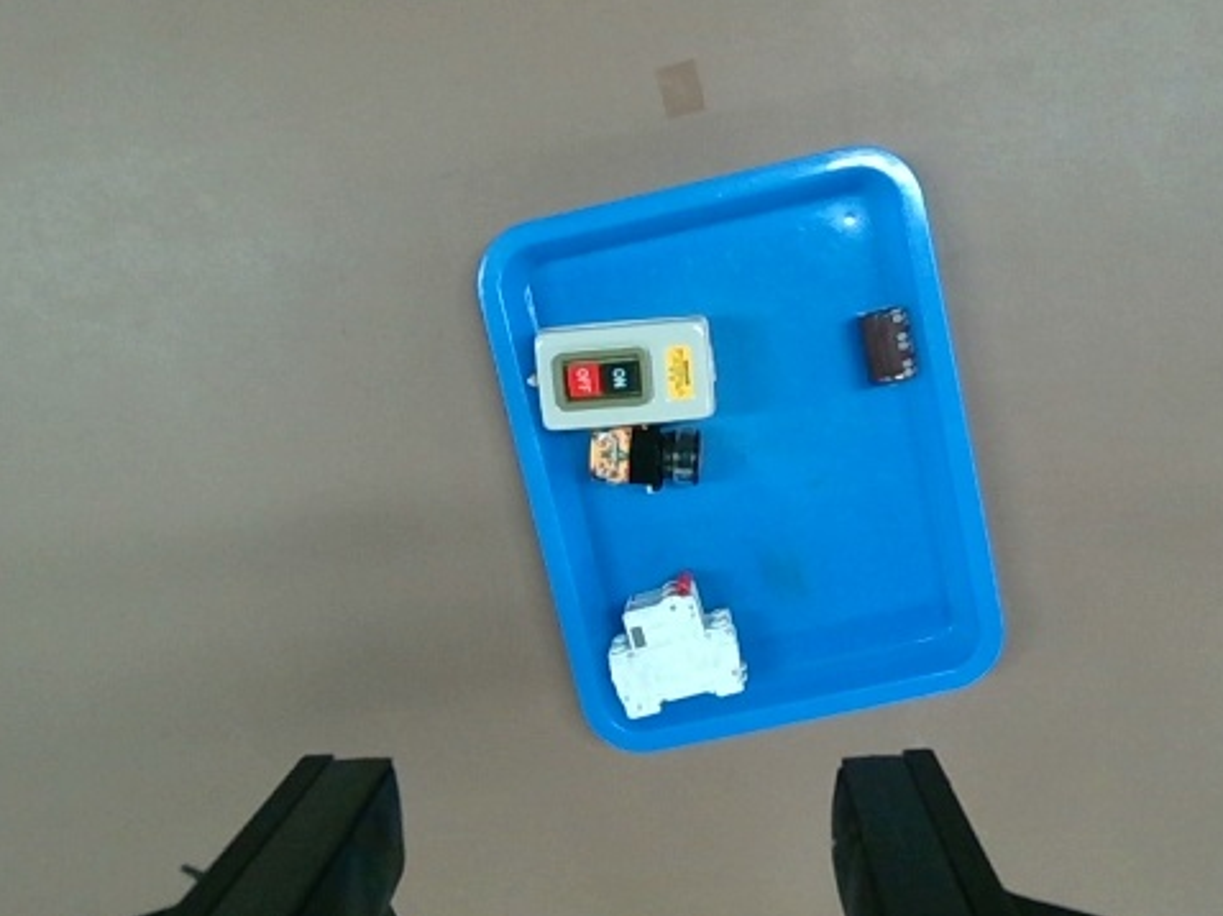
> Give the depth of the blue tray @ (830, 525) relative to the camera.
62.1cm
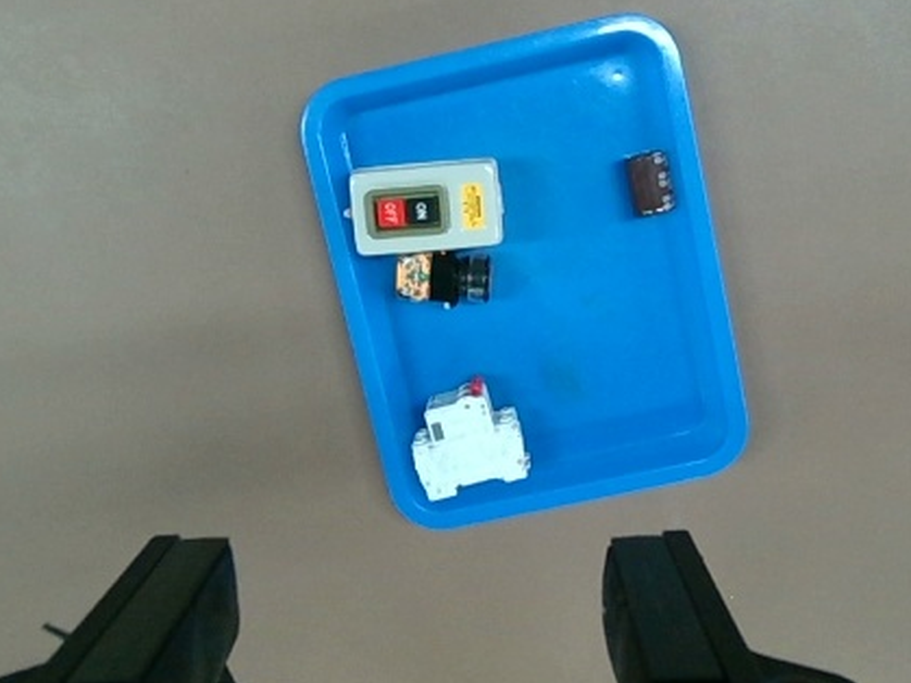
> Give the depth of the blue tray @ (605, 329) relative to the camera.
61.9cm
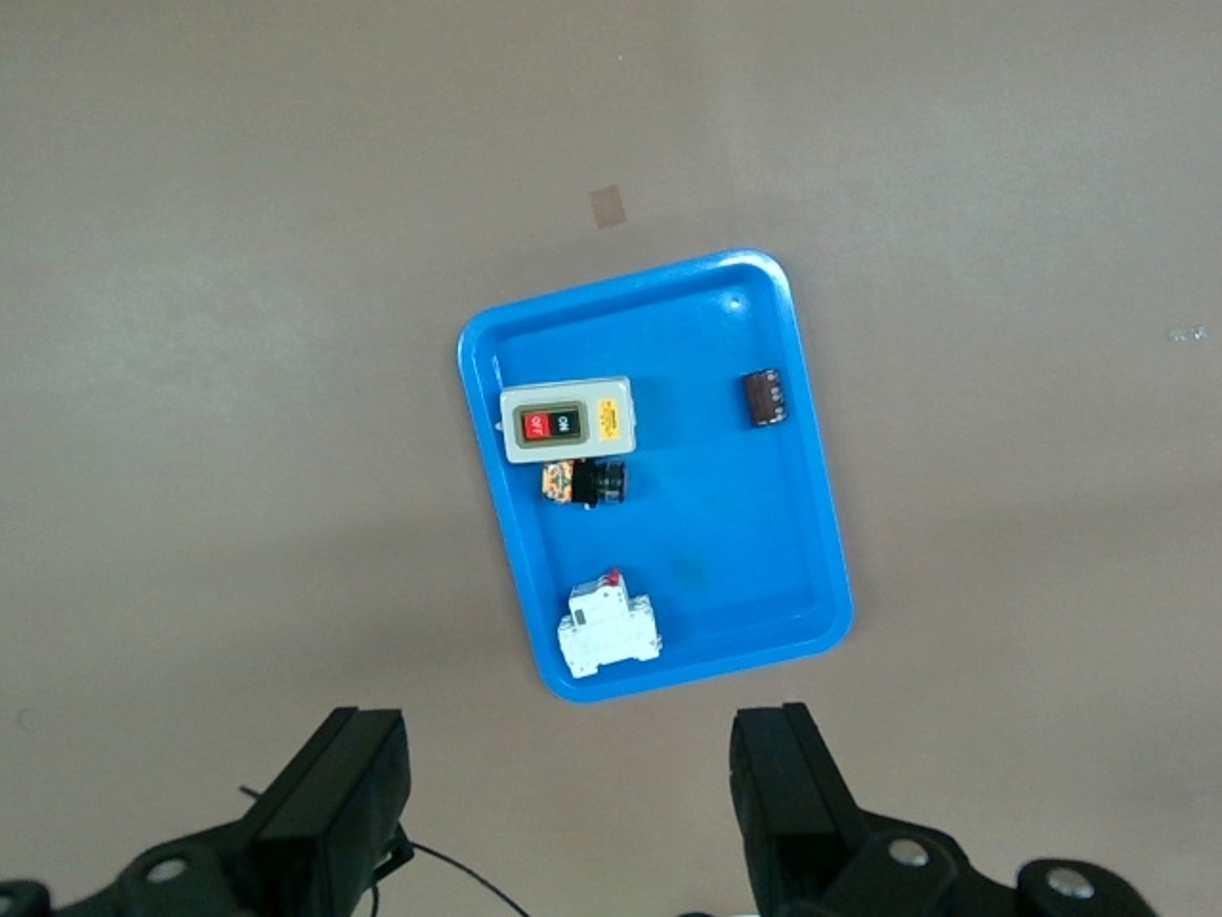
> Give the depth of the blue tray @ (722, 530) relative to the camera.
62.0cm
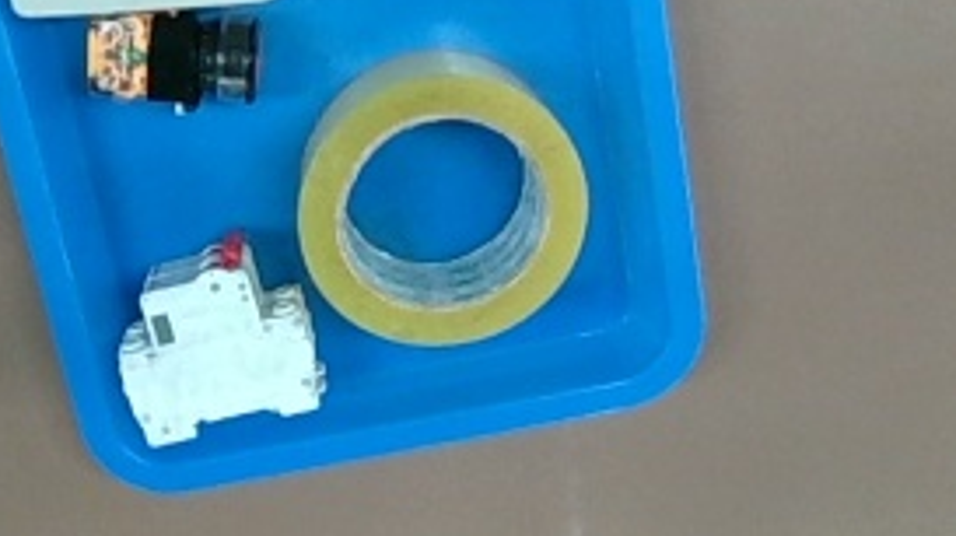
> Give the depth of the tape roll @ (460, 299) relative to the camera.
54.0cm
